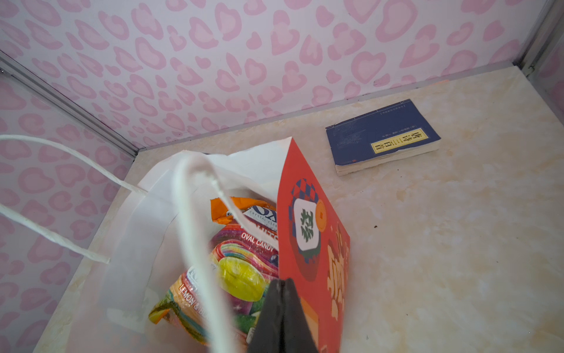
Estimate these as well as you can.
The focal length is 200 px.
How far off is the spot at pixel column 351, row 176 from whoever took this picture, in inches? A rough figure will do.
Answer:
about 16 inches
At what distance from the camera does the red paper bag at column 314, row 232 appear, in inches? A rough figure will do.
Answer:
about 6 inches
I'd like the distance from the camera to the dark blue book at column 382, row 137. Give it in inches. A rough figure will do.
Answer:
about 16 inches
